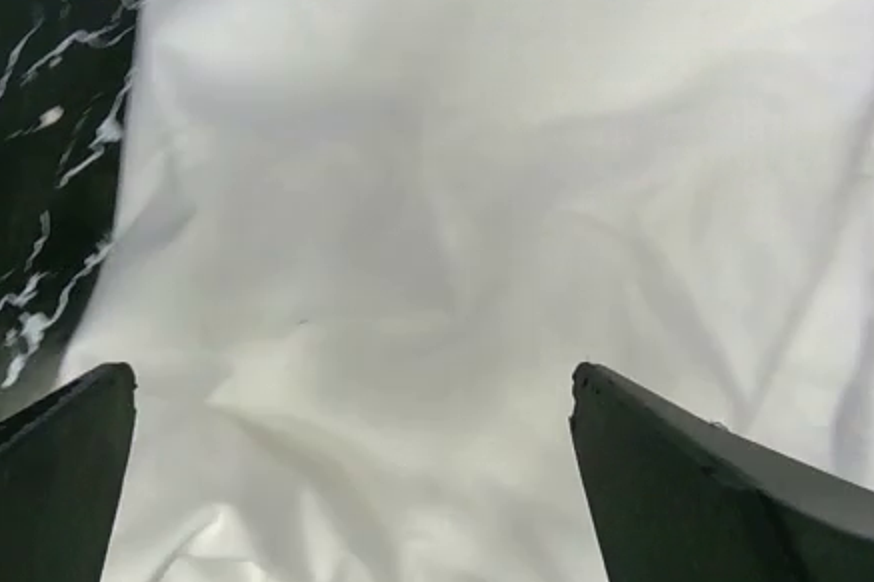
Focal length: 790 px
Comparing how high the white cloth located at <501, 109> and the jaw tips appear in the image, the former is higher.
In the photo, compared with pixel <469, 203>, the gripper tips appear lower.
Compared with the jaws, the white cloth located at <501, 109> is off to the right.
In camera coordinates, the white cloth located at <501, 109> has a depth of 10 inches.
